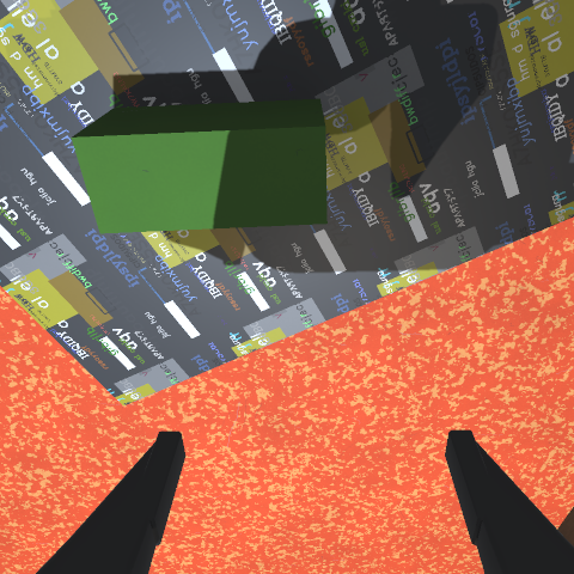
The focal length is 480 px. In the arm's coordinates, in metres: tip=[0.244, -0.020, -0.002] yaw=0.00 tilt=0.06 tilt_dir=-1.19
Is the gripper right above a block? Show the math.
Block: pixel (206, 166)
Where the gripper would land: (308, 284)
Offset right in the picture ≈ -0.028 m
Offset up in the picture ≈ 0.061 m
Picture right, in the arm's axes = (cos(yaw), sin(yaw)) = (cos(0.00), sin(0.00)) = (1.000, 0.000)
Picture up, in the arm's axes = (-sin(yaw), cos(yaw)) = (0.000, 1.000)
Move = offset right × picture right + offset up × picture up = -0.028 × (1.000, 0.000) + 0.061 × (0.000, 1.000) = (-0.028, 0.061) m
Goal = tip + move = (0.244, -0.020) + (-0.028, 0.061) = (0.216, 0.041) m
Length of the move = √((-0.028)² + 0.061²) = 0.067 m
Lined up (within 0.02 m)? 0.067 ≥ 0.02, so no
